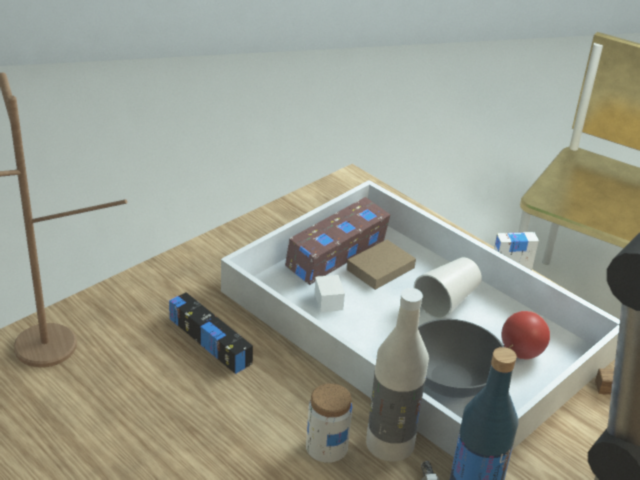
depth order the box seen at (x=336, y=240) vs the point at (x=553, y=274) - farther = The point at (x=553, y=274).
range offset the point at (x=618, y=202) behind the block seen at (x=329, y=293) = 1.16 meters.
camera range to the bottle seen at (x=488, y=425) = 1.35 meters.
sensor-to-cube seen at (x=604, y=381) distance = 1.68 meters.
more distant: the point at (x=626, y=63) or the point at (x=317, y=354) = The point at (x=626, y=63).
